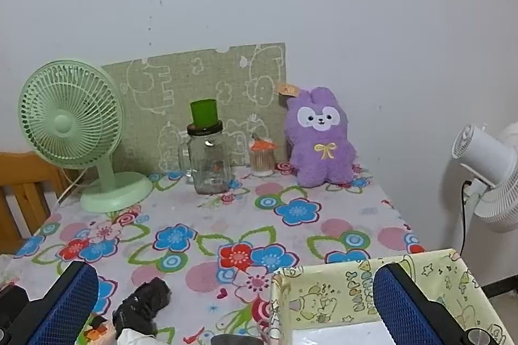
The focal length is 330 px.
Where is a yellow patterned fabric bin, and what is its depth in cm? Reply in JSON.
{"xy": [329, 294], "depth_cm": 30.8}
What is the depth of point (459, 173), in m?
0.812
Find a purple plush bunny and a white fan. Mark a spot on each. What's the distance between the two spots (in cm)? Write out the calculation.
Purple plush bunny: at (317, 123), depth ≈ 66.8 cm
White fan: at (512, 167), depth ≈ 58.0 cm
Offset in the image plane ≈ 48.8 cm
Depth offset = 66.8 − 58.0 = 8.8 cm
Total distance = √(offset in the image plane² + depth offset²) = √(48.8² + 8.8²) = 49.6 cm
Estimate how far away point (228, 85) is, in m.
0.746
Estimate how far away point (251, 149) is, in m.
0.713
